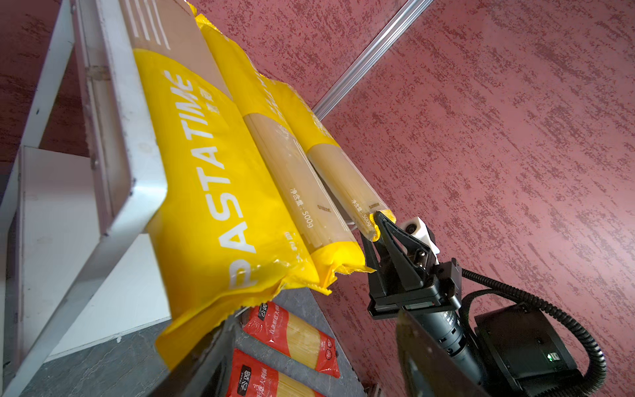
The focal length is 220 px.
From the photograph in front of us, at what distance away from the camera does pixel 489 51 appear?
527 millimetres

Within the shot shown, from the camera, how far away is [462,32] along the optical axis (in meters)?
0.551

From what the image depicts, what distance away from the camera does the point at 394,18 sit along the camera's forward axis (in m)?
0.581

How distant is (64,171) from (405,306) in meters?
0.390

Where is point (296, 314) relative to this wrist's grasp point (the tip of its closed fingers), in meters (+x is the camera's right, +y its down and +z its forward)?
(-0.048, 0.239, 0.497)

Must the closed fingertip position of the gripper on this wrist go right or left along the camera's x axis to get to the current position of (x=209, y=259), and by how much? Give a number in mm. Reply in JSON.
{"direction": "left", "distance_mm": 40}

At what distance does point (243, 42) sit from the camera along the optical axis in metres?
0.406

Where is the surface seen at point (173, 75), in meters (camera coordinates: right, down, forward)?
(-0.085, -0.068, 0.133)

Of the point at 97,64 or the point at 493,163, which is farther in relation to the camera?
the point at 493,163

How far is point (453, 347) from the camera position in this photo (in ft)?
0.749

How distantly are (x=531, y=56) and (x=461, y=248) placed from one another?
43.1cm

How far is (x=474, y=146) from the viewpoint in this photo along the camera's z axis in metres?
0.544

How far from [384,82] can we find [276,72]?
31.7cm

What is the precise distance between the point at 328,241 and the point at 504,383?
0.240 metres

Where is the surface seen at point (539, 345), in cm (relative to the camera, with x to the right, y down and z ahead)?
(20.7, 12.8, 20.4)

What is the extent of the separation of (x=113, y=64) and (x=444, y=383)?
0.170m

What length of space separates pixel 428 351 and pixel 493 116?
637 millimetres

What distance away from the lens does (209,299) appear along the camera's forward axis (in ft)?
0.269

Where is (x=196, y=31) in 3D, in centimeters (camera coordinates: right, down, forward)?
(-10.6, -13.8, 20.0)

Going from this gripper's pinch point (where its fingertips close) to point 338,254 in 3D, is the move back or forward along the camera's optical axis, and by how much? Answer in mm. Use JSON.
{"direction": "forward", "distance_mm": 61}

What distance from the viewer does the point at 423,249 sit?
25.7cm

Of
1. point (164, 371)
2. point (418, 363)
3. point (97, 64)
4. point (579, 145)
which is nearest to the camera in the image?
point (418, 363)

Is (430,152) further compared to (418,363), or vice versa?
(430,152)

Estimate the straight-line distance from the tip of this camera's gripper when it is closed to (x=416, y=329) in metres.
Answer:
0.040

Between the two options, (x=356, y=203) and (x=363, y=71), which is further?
(x=363, y=71)

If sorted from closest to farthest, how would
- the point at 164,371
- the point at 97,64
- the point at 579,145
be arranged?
the point at 97,64
the point at 164,371
the point at 579,145

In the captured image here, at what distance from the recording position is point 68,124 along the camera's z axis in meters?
0.355
